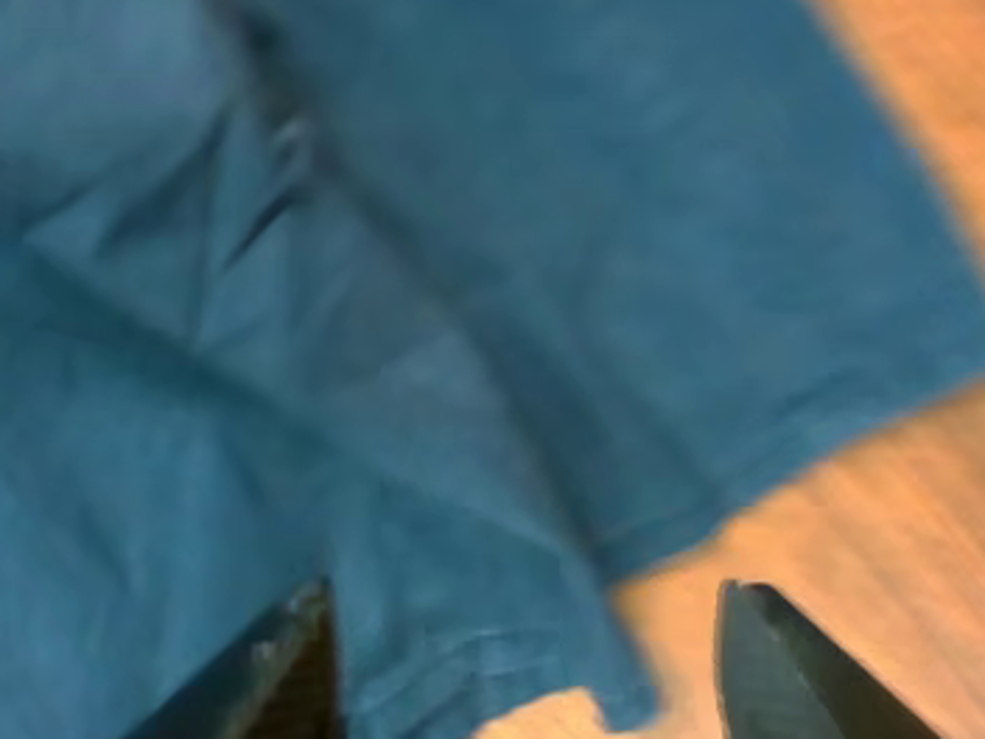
Question: Measure how far the blue fabric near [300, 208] is from the gripper's fingertips. Report lengths in m. Number only.
Answer: 0.17

